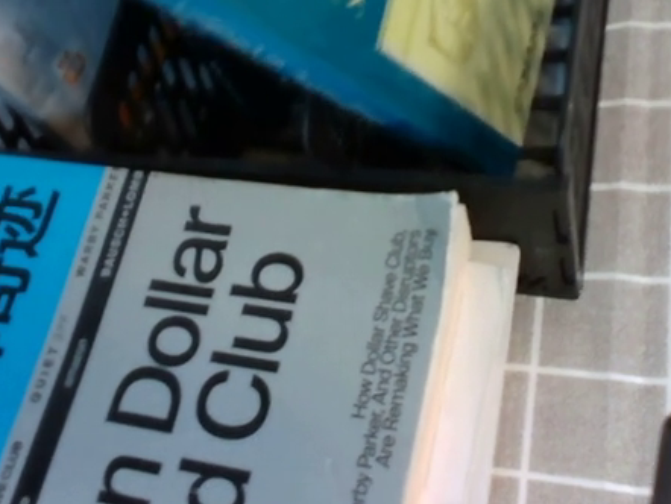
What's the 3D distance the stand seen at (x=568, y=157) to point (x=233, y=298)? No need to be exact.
11 cm.
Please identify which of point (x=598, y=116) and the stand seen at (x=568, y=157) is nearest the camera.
The stand seen at (x=568, y=157).
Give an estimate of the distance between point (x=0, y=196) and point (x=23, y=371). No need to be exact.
7 cm.
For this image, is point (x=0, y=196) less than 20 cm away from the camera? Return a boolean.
False
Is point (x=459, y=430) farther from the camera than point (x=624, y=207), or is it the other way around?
Point (x=624, y=207).
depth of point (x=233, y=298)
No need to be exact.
28 cm.
